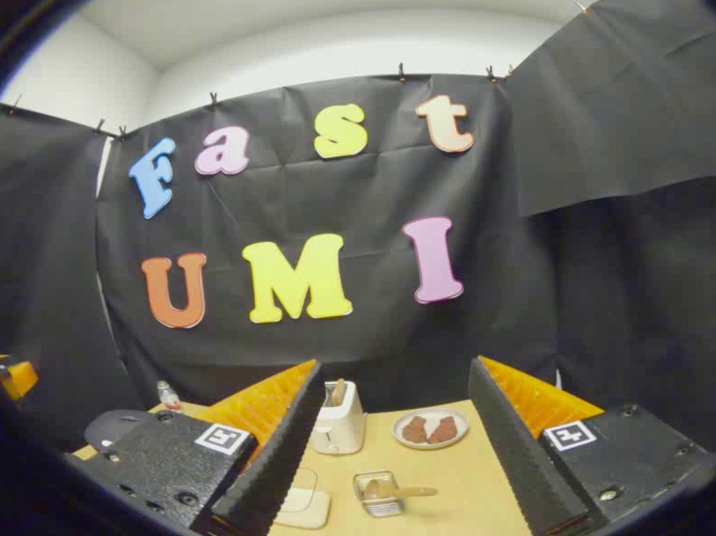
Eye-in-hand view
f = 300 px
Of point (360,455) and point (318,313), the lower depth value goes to point (360,455).
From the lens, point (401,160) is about 0.92 m away.
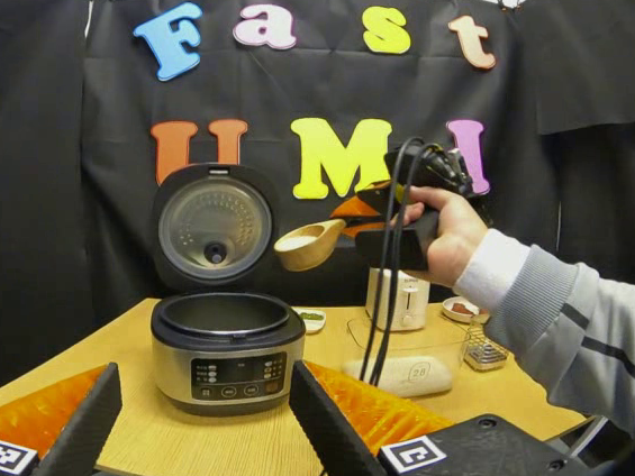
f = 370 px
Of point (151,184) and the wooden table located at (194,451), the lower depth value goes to the wooden table located at (194,451).
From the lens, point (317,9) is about 1.06 m away.
